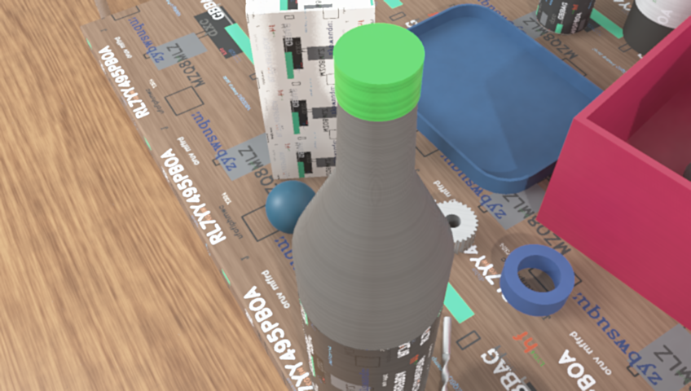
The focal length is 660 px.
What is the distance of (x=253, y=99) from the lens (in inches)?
24.74

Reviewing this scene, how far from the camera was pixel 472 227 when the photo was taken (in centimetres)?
51.3

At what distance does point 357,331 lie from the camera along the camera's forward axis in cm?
30.0

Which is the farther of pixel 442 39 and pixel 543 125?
pixel 442 39

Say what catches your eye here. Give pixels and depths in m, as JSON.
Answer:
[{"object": "ball", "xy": [288, 204], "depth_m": 0.504}, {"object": "tray", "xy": [495, 98], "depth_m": 0.620}]

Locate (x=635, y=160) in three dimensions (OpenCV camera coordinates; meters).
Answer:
(0.187, -0.022, 0.426)

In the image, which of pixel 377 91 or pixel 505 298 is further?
pixel 505 298

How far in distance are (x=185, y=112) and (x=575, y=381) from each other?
406 millimetres

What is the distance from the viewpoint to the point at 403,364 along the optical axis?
337mm

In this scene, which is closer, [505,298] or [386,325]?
[386,325]

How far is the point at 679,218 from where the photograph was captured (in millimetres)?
426

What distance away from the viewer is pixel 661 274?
0.47m

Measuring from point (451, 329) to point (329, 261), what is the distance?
0.741 feet

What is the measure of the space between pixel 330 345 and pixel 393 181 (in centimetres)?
11.3

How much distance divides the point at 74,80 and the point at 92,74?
0.04 m

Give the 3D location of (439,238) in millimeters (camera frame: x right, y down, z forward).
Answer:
(41, 19, 288)

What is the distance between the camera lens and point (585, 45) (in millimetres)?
667

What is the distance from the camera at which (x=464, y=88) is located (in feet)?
2.06
